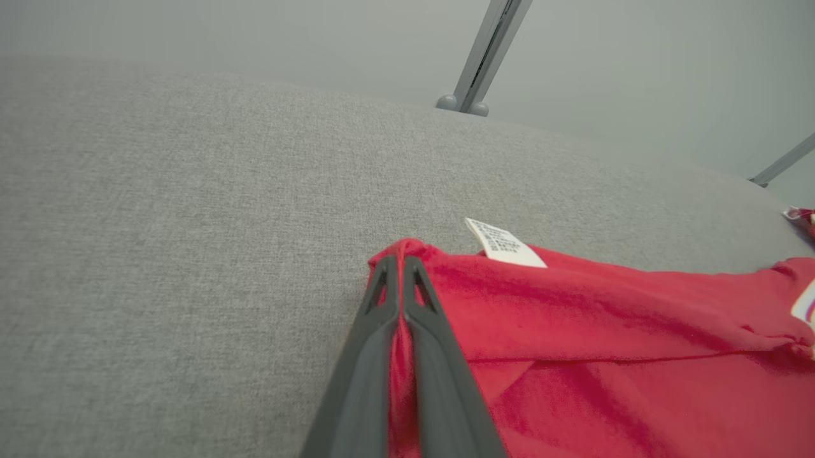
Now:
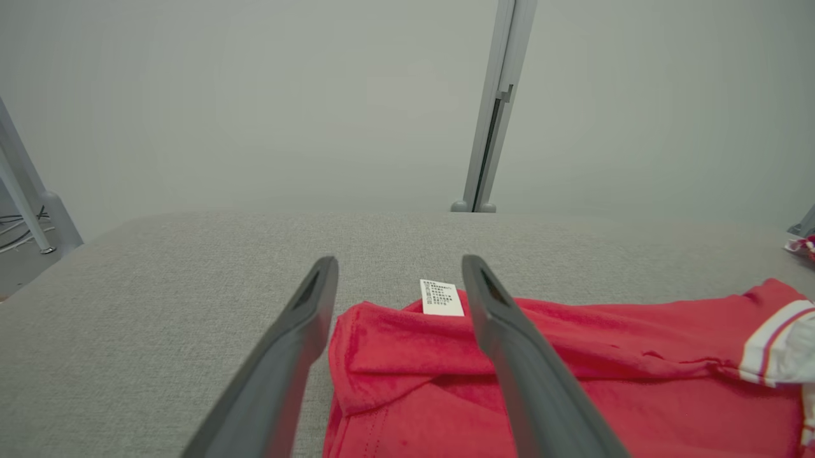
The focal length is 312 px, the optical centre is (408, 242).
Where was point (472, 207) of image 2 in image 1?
[461, 105]
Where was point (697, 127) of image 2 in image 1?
[721, 57]
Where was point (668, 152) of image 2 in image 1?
[683, 80]
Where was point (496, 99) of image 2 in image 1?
out of view
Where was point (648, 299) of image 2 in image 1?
[700, 270]
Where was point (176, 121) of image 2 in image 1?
out of view
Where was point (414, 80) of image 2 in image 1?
out of view
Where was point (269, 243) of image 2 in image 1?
[197, 130]
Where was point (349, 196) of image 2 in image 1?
[309, 66]
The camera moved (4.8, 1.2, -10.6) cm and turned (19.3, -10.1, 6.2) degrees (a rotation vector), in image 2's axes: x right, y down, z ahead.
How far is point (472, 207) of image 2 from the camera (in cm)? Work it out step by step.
In image 1: (461, 105)
Lens distortion: small
With the camera's turn undone = (461, 105) rotated by (-19.3, 10.1, -6.2) degrees = (504, 208)
Parallax in x = 504 - 472 = 32 px
Pixels from centre = 504 - 408 = 96 px
Depth = (focal length * move right - pixels from centre * move ahead) / parallax = (312 * 4.8 - 96 * (-10.6)) / 32 = (1497.6 - (-1017.6)) / 32 = 2515.2 / 32 = 78.6 cm
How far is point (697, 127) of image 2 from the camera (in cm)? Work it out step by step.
In image 1: (721, 57)
Lens distortion: too large to triangulate
Depth: about 70.4 cm
